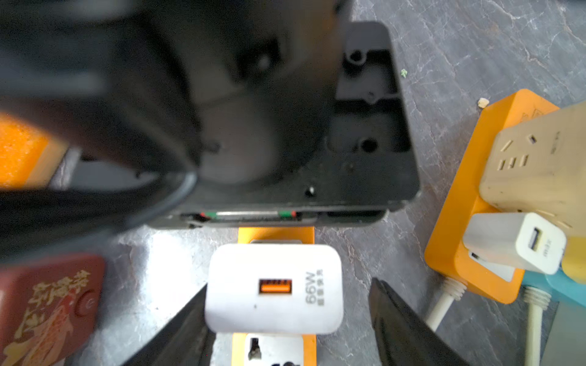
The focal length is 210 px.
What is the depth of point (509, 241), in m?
0.113
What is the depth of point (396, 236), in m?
0.170
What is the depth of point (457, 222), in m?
0.152
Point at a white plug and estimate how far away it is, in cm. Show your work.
Position in the image: (517, 240)
Edge pixels: (508, 265), (520, 212)
Apparent size = sqrt((520 - 508)^2 + (265 - 212)^2) = 54 px
Physical size: about 3.1 cm
Depth = focal length * physical size / apparent size = 210 * 3.1 / 54 = 12.1 cm
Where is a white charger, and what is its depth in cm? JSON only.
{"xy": [273, 290], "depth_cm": 7.8}
